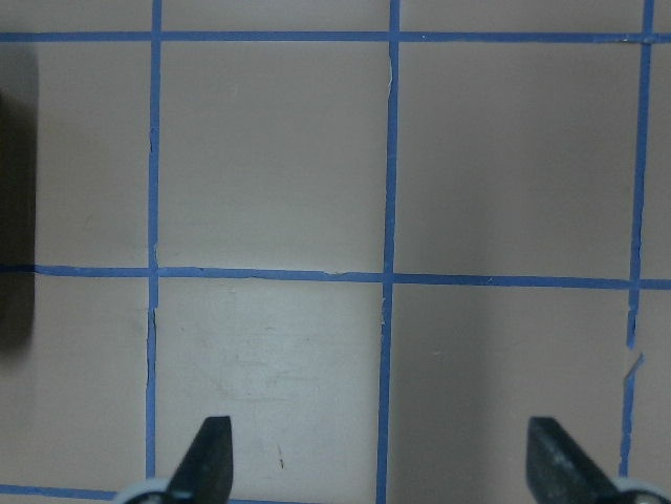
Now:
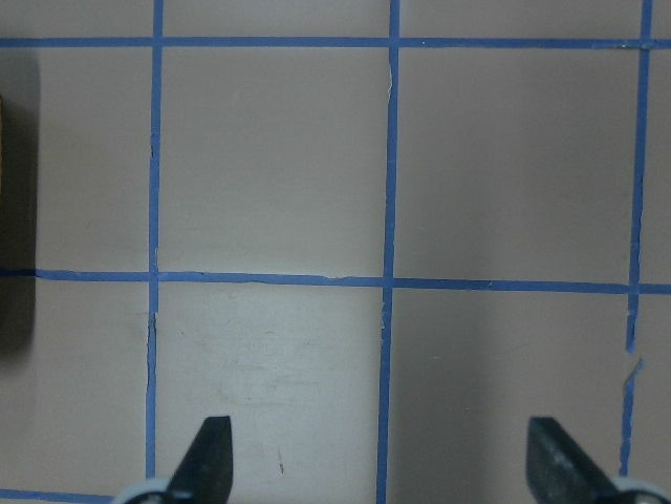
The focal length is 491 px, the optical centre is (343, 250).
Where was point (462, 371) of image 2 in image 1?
[463, 366]
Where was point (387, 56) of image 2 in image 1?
[387, 50]
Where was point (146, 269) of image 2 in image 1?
[145, 265]
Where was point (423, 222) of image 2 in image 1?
[423, 217]
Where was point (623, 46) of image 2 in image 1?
[624, 40]
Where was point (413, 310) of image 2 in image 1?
[413, 305]
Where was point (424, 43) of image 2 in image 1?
[424, 37]
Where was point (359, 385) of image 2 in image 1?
[359, 381]
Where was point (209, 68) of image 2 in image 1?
[208, 63]
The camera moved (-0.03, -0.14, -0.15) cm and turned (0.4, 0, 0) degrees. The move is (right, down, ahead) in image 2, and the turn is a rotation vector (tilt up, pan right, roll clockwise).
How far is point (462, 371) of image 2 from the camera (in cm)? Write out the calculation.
Match in image 1: (463, 366)
Lens distortion: small
With the camera's turn undone = (463, 366) rotated by (-0.4, 0, 0) degrees = (463, 370)
Parallax in x = 463 - 462 = 1 px, too small to triangulate
Depth ≈ 49.5 cm
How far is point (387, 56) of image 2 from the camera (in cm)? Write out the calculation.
Match in image 1: (387, 50)
Lens distortion: small
With the camera's turn undone = (387, 50) rotated by (-0.4, 0, 0) degrees = (387, 54)
Parallax in y = 54 - 56 = -2 px, too small to triangulate
Depth ≈ 47.3 cm
